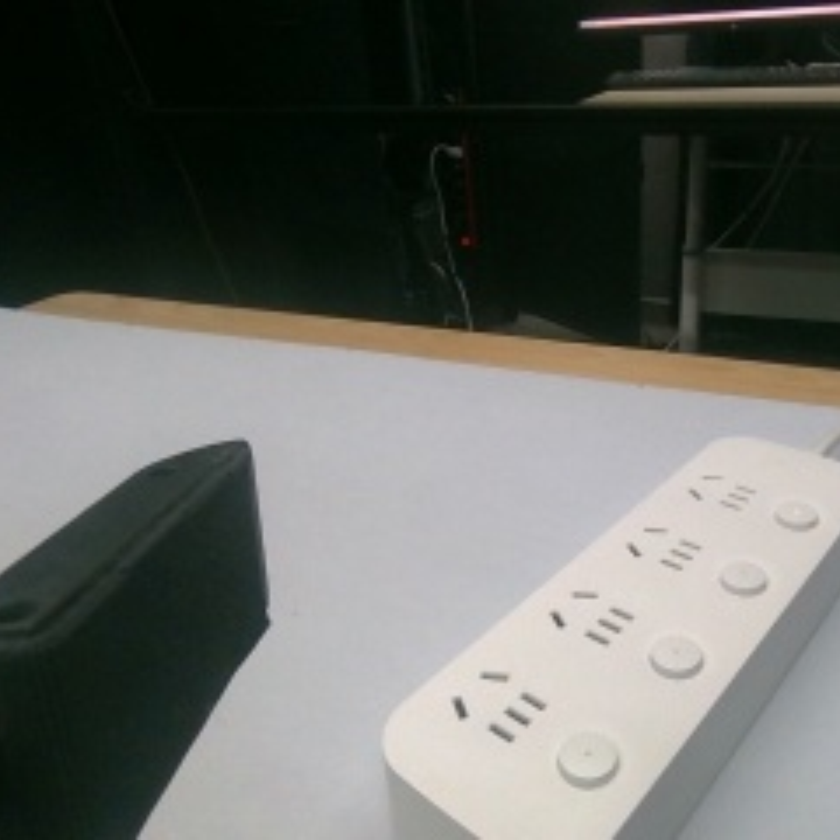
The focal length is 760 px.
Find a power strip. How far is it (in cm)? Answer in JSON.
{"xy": [568, 736], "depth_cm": 18.9}
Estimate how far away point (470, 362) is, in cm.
53.8
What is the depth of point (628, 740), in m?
0.189
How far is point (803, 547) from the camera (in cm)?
25.5
